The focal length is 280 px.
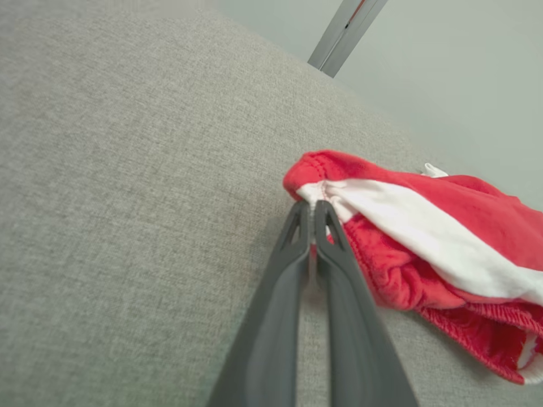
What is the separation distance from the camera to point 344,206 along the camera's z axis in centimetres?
10.6

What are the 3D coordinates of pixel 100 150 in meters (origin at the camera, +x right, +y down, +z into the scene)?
(-0.075, -0.024, 0.130)

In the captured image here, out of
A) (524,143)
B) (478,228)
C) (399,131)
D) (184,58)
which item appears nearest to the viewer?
(478,228)

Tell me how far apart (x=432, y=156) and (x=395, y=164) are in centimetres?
10.8

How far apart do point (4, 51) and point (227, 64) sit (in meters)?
0.130

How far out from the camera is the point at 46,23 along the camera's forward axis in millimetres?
162

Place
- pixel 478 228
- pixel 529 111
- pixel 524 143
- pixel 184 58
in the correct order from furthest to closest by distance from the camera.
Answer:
pixel 524 143
pixel 529 111
pixel 184 58
pixel 478 228

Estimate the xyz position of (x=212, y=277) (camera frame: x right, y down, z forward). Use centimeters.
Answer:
(-2.4, 3.1, 11.9)

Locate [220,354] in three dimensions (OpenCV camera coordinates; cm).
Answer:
(-1.8, 5.6, 10.6)

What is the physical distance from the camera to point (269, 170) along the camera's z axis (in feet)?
0.549

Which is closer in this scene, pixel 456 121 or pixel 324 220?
pixel 324 220

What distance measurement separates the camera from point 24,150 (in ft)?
0.382

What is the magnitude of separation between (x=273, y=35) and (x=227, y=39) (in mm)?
397

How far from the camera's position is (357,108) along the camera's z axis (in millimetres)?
296

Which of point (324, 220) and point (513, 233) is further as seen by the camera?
point (513, 233)

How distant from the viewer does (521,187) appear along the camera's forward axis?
2.604 ft

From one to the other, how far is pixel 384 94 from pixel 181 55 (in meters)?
0.581

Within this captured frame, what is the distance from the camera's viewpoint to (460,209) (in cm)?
13.1

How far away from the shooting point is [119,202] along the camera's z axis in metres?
0.120

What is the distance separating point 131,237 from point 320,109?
0.191 m

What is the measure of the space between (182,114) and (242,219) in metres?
0.073

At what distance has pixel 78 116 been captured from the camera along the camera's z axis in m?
0.135
